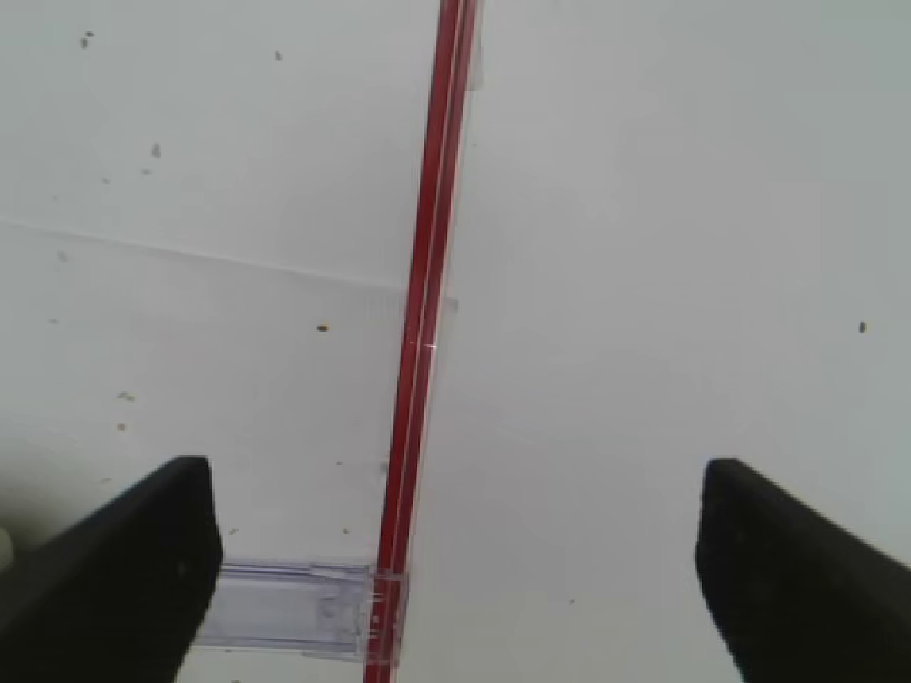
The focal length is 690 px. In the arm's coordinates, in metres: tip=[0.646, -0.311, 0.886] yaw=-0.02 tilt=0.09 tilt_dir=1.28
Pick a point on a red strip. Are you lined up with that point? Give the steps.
Red strip: pixel (429, 285)
Spot straight below the gripper: (447, 319)
Gap right in the image ~ -0.006 m
Gap up in the image ~ 0.011 m
Image right, in the arm's axes = (cos(yaw), sin(yaw)) = (cos(-0.02), sin(-0.02)) = (1.000, -0.020)
Image up, in the arm's axes = (-sin(yaw), cos(yaw)) = (0.020, 1.000)
Move = gap right * image right + gap up * image up = -0.006 * (1.000, -0.020) + 0.011 * (0.020, 1.000) = (-0.006, 0.011) m
Target = tip + move = (0.646, -0.311) + (-0.006, 0.011) = (0.640, -0.300) m
Distance to move = sqrt((-0.006)**2 + 0.011**2) = 0.013 m
Lined up (within 0.02 m)? 0.013 < 0.02, so yes
